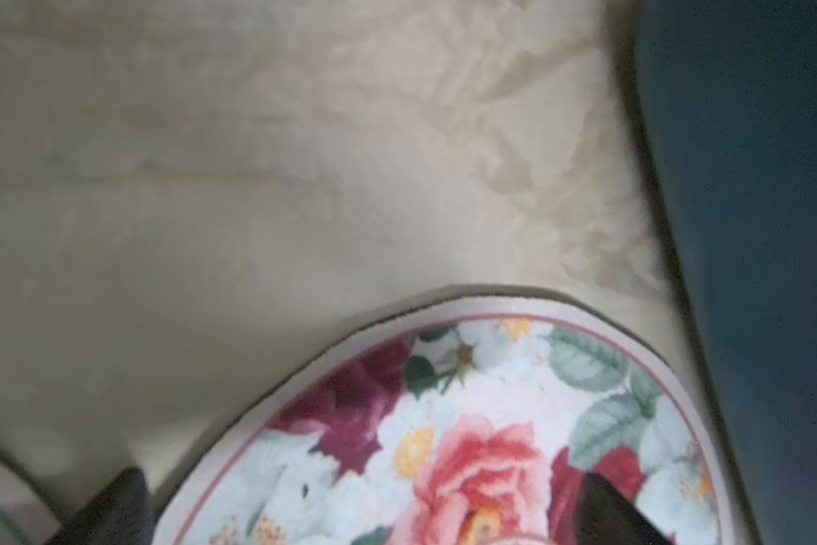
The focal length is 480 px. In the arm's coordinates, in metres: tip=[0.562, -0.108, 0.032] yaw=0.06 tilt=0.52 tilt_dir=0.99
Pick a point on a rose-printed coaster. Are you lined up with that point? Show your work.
Rose-printed coaster: pixel (365, 538)
Where the gripper would land: (370, 475)
Gap right in the picture ~ -0.001 m
Gap up in the picture ~ -0.014 m
Picture right, in the arm's axes = (cos(yaw), sin(yaw)) = (cos(0.06), sin(0.06)) = (0.998, 0.060)
Picture up, in the arm's axes = (-sin(yaw), cos(yaw)) = (-0.060, 0.998)
Move = gap right * picture right + gap up * picture up = -0.001 * (0.998, 0.060) + (-0.014) * (-0.060, 0.998) = (0.000, -0.014) m
Target = tip + move = (0.562, -0.108) + (0.000, -0.014) = (0.562, -0.122) m
Length of the move = sqrt(0.000**2 + (-0.014)**2) = 0.014 m
Lined up (within 0.02 m)? 0.014 < 0.02, so yes
